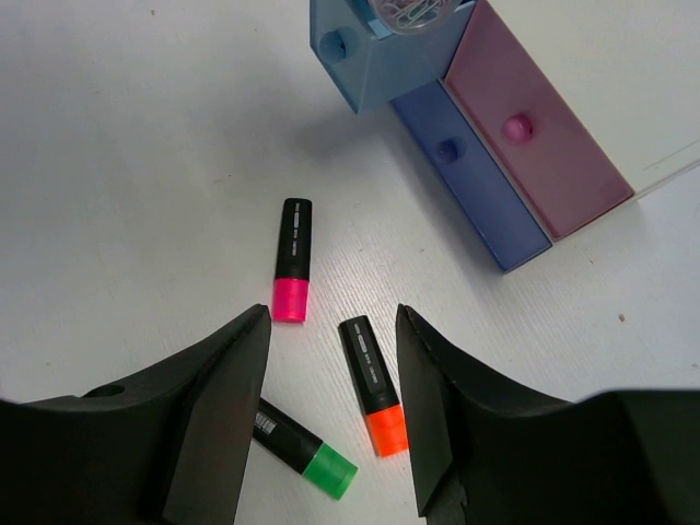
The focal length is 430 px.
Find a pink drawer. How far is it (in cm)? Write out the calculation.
Pixel: (536, 142)
Edges: (463, 41), (595, 217)
Apparent size = sqrt((595 - 463)**2 + (217 - 41)**2) = 220 px
Physical size ~ 14.6 cm
Distance from the camera = focal length * physical size / apparent size = 430 * 14.6 / 220 = 28.5 cm
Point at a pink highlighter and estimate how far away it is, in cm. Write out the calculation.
Pixel: (292, 257)
Edges: (287, 323), (299, 198)
Apparent size = sqrt((299 - 287)**2 + (323 - 198)**2) = 126 px
Physical size ~ 10.7 cm
Distance from the camera = focal length * physical size / apparent size = 430 * 10.7 / 126 = 36.5 cm
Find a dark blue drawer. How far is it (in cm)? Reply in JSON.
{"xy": [464, 181], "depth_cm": 36.4}
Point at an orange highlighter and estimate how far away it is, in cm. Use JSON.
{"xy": [372, 383], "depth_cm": 32.2}
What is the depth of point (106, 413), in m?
0.05
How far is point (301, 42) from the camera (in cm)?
42.8
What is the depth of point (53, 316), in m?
0.33
